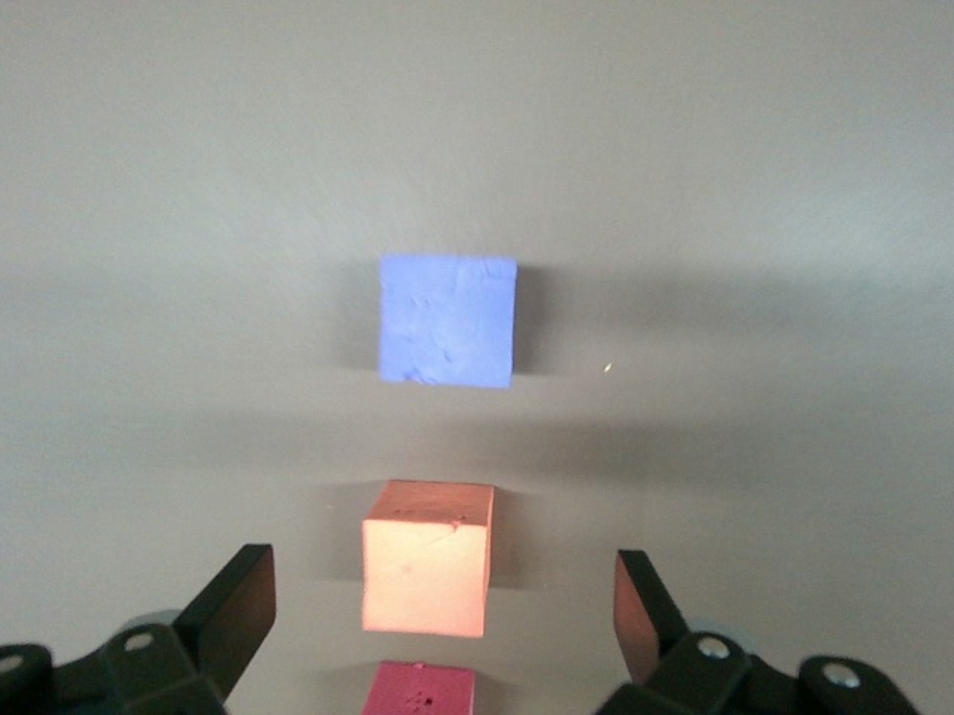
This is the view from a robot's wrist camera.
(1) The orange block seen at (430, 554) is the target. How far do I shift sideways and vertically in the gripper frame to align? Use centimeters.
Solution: To center the orange block seen at (430, 554) on the tool axis, the gripper moves 1.5 centimeters left and 4.3 centimeters down.
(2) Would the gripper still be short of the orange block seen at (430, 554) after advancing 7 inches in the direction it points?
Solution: No
